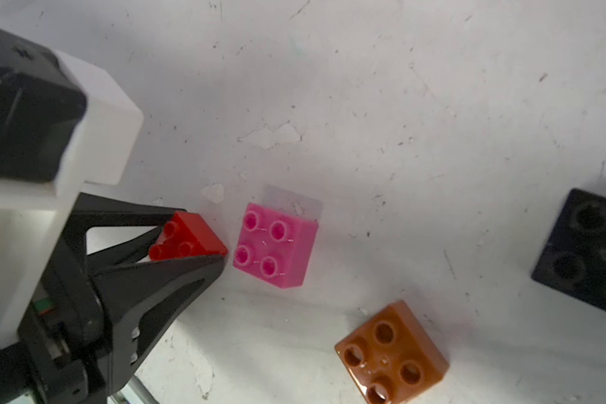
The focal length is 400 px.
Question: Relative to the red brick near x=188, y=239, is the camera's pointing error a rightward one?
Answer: yes

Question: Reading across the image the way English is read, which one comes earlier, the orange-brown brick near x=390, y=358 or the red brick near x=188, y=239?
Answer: the red brick

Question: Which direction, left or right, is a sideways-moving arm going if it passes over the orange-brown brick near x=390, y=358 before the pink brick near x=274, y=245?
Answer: left

